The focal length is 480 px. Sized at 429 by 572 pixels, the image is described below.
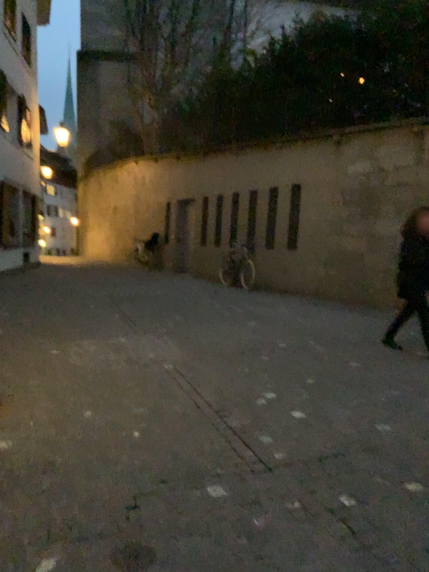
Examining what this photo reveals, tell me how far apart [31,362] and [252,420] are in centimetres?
242

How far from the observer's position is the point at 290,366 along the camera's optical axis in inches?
188

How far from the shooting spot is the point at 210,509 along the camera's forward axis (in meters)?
2.37

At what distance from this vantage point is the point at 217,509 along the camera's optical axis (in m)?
2.38

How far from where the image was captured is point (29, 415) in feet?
11.2

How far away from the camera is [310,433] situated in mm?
3301

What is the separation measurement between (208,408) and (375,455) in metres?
1.27

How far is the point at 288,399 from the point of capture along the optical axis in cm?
391

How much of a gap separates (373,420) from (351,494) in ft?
3.51

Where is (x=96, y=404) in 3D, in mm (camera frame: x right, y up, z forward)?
(-909, -965, 3688)

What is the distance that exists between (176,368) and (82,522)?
8.17ft

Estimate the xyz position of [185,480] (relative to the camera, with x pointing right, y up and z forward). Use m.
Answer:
(-0.16, -1.11, 2.64)

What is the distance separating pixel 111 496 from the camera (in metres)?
2.44

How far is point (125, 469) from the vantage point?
273 cm

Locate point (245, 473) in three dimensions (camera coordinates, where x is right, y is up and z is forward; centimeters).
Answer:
(19, -112, 275)

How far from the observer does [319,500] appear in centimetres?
251
